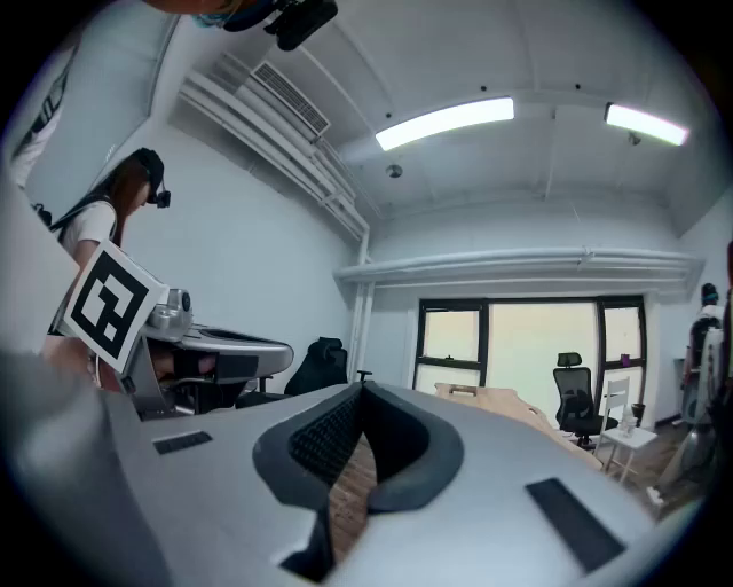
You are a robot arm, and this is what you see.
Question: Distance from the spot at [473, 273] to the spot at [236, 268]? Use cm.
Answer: 255 centimetres

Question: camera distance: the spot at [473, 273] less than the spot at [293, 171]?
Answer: no

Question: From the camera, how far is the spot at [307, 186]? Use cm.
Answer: 170 centimetres

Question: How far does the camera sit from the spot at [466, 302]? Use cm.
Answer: 214 centimetres

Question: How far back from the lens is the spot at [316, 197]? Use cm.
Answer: 185 centimetres

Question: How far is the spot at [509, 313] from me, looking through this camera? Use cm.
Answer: 183 centimetres

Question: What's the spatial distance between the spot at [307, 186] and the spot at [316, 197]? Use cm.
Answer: 18 centimetres

